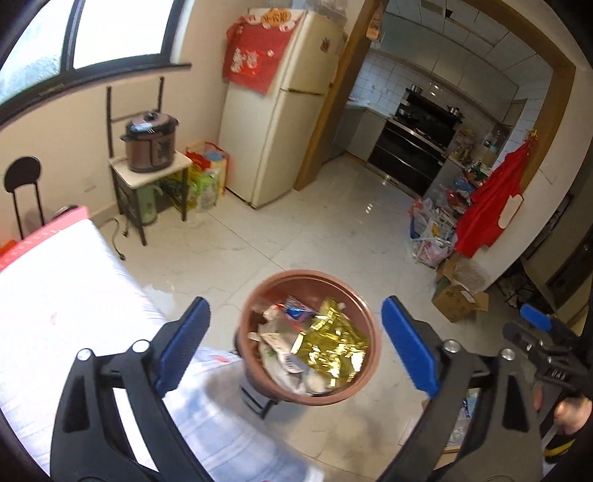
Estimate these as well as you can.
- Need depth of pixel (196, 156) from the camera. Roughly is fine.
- Approximately 138 centimetres.
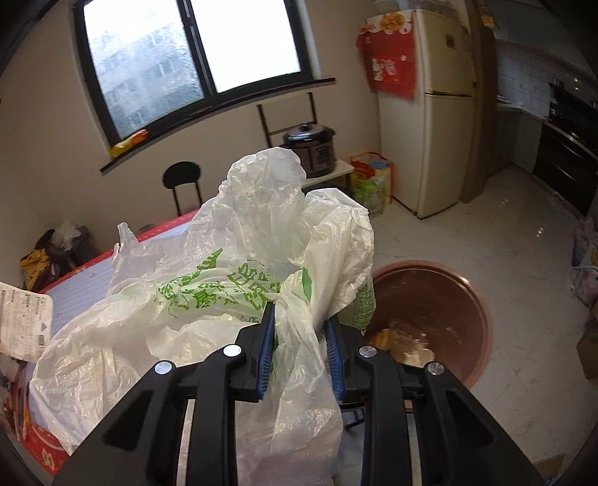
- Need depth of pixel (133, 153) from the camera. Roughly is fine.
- Approximately 101 centimetres.
